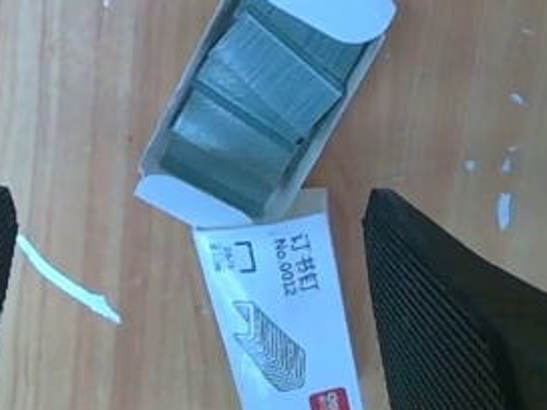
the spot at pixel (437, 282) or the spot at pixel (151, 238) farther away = The spot at pixel (151, 238).
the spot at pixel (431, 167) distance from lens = 20 centimetres.
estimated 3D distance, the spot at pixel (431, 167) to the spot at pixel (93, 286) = 9 centimetres.
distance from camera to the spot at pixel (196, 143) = 18 centimetres.
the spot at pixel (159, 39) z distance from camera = 19 centimetres.
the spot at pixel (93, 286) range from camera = 22 centimetres.
